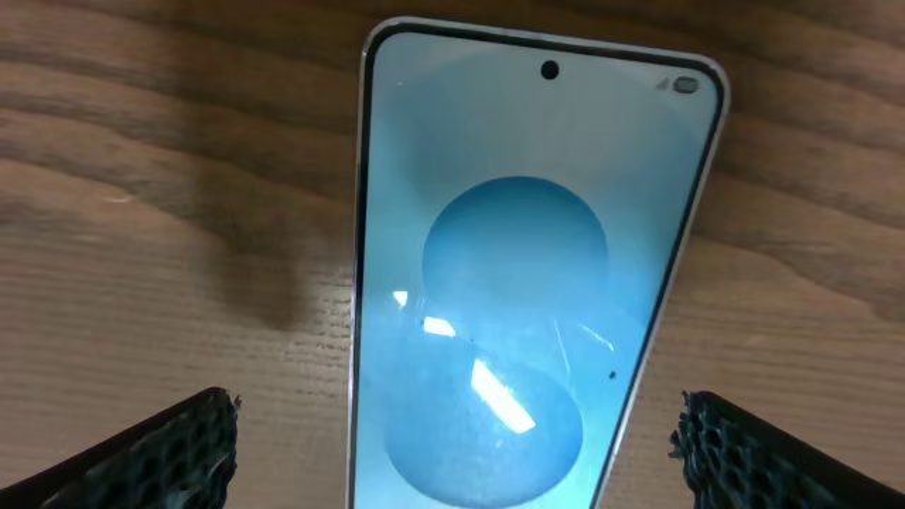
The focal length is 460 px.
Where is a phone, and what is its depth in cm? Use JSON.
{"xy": [539, 135], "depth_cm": 9.0}
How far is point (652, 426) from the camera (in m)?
0.128
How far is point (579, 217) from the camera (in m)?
0.096
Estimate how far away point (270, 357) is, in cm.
11.8
